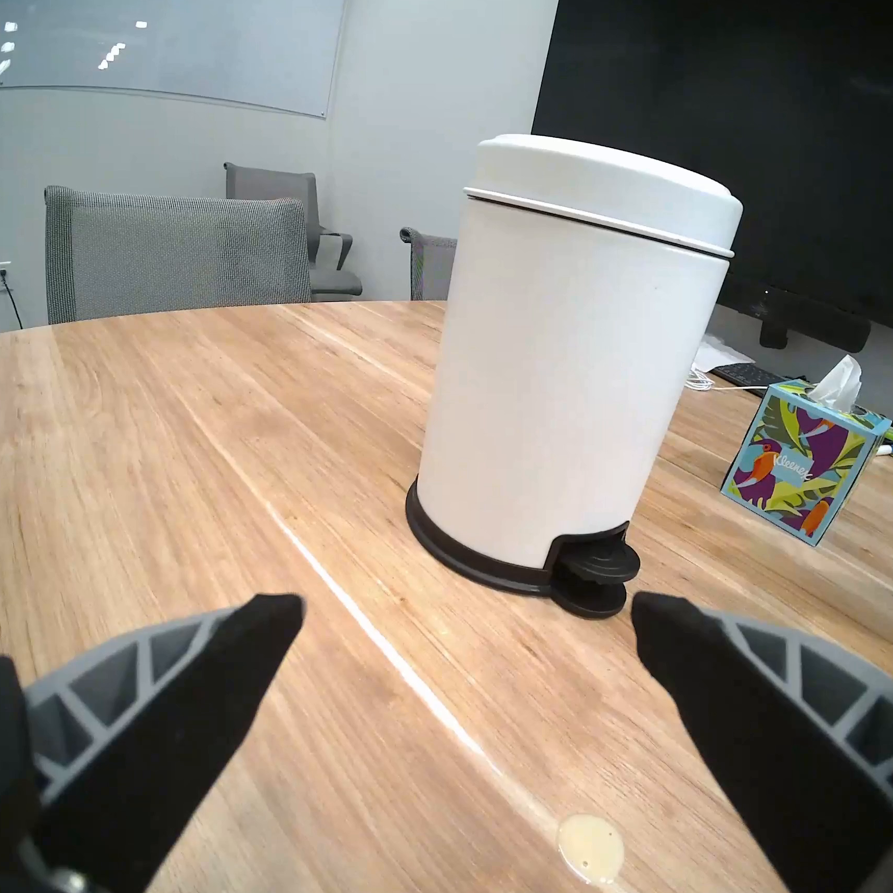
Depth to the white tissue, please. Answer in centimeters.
45.4
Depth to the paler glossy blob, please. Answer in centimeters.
20.6
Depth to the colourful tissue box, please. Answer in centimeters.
47.4
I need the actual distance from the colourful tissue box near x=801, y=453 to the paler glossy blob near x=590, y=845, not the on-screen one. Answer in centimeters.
42.3
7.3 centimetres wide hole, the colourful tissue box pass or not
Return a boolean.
False
